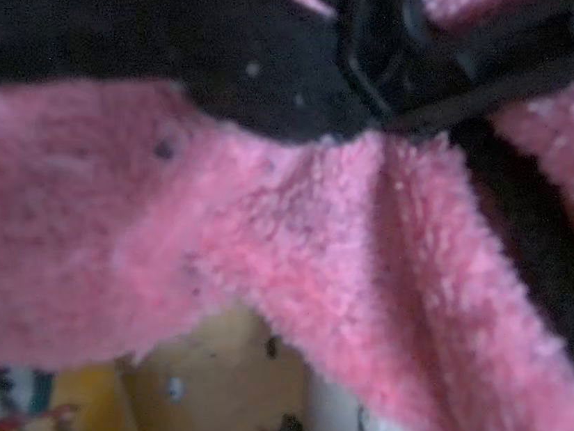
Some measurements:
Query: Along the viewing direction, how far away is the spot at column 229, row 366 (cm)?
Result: The depth is 11.2 centimeters.
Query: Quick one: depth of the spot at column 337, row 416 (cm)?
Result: 8.4 centimeters, roughly.
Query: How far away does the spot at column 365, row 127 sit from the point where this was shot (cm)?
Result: Maybe 6.8 centimeters.
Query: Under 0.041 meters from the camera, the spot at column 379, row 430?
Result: no
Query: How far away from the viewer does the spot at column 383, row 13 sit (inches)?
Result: The camera is 2.4 inches from the spot at column 383, row 13.
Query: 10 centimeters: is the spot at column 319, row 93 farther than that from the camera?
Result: no
